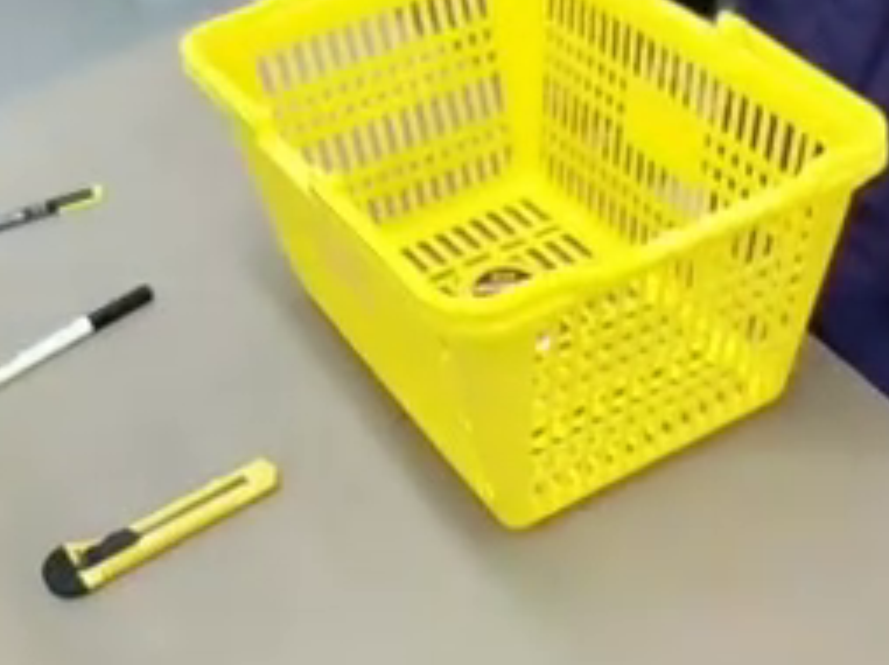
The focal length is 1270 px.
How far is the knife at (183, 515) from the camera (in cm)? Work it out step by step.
Physical span ≈ 14.8 cm
Edges: (46, 584), (278, 469)
Span in pixels = √((278 - 46)² + (584 - 469)²) = 259 px
Depth = focal length × physical span / span in pixels = 1270 × 14.8 / 259 = 72.6 cm
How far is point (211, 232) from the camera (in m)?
0.912
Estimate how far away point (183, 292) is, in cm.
86.9
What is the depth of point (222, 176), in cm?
96.2
